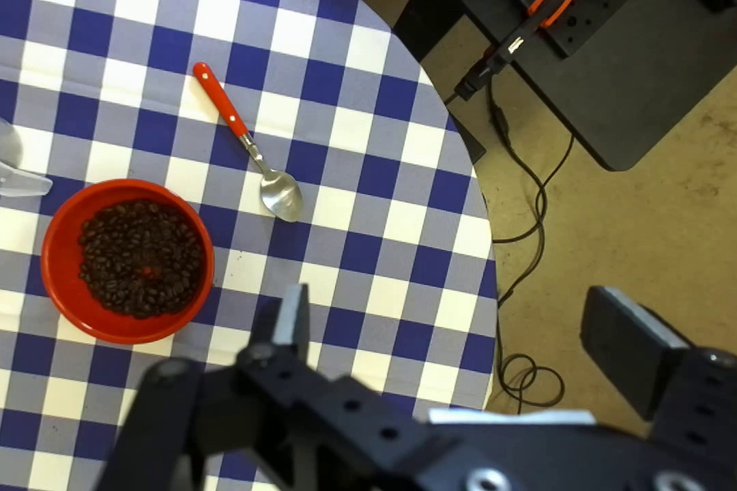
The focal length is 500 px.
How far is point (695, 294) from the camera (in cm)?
144.8
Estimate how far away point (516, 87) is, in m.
1.34
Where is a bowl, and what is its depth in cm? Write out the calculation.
Location: (61, 262)
Opposite edges: (127, 179), (127, 344)
Span in pixels = 344 - 179 = 165 px
True span: about 16.1 cm
Depth = focal length * true span / span in pixels = 500 * 16.1 / 165 = 48.8 cm
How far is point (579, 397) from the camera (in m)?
1.45
